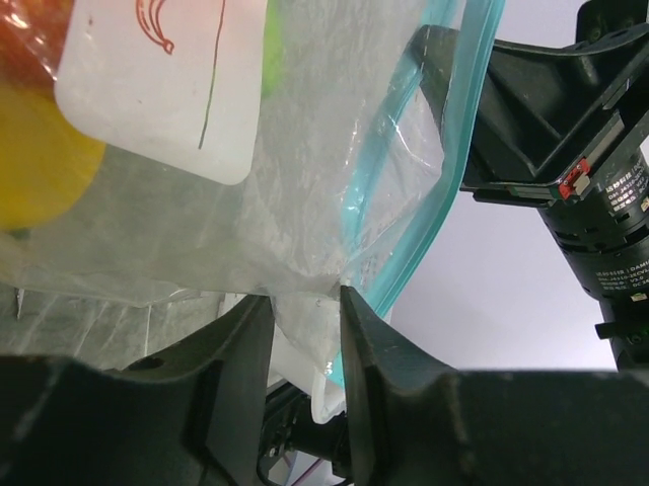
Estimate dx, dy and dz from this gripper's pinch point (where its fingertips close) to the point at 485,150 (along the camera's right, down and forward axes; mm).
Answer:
(82, -62, 36)

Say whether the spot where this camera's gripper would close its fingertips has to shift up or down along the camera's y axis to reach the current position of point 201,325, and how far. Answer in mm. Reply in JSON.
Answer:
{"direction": "down", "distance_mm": 43}

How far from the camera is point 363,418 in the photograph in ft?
0.249

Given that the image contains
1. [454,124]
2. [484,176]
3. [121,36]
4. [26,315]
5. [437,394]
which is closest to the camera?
[437,394]

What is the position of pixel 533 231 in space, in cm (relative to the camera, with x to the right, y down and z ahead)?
(37.0, -2.5, 69.2)

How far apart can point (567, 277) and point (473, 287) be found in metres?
0.154

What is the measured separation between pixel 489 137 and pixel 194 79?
14.7cm

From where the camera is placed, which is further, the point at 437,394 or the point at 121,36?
the point at 121,36

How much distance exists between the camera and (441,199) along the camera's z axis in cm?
14.9

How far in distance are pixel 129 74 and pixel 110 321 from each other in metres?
0.190

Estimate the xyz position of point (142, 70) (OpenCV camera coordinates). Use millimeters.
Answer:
(-29, -28, 63)

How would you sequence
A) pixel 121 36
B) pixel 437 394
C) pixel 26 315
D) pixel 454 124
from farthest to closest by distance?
1. pixel 26 315
2. pixel 454 124
3. pixel 121 36
4. pixel 437 394

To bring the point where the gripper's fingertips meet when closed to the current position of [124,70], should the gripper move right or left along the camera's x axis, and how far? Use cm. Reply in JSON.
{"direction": "left", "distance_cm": 2.5}

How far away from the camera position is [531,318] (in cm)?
68.9

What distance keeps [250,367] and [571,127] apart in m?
0.174

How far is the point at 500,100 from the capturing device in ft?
0.588

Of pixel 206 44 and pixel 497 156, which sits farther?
pixel 497 156

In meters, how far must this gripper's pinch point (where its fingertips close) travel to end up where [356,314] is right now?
0.042

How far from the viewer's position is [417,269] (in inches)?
29.68

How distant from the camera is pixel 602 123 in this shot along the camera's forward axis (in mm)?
174

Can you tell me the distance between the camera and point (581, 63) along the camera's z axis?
18.1 centimetres

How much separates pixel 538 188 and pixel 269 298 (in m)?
0.132

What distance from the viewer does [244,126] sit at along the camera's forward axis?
78mm

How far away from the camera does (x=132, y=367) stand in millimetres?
74

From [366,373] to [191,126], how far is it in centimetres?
5.5

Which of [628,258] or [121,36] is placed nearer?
[121,36]

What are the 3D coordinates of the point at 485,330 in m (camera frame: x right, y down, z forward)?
(0.292, 0.153, 0.712)
